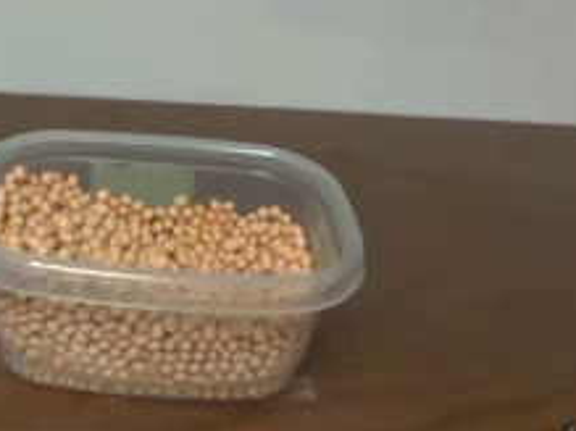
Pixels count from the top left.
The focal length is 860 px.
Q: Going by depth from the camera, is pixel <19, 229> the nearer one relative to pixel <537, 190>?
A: yes
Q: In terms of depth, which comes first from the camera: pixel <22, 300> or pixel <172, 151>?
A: Pixel <22, 300> is closer to the camera.
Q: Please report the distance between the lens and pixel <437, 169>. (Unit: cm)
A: About 58.3 centimeters.
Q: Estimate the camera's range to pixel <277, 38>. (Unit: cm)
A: Pixel <277, 38> sits about 60.9 centimeters away.
